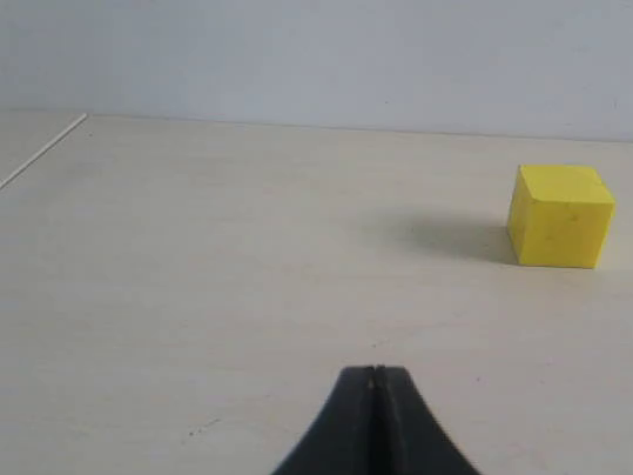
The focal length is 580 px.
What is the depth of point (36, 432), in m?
0.320
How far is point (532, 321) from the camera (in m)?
0.403
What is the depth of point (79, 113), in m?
0.680
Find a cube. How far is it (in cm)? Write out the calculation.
Location: (560, 216)
Opposite edges: (509, 213), (613, 218)
Size in pixels = sqrt((613 - 509)^2 + (218 - 213)^2) = 104 px
True size: about 8.2 cm
Depth = focal length * true size / size in pixels = 580 * 8.2 / 104 = 45.7 cm
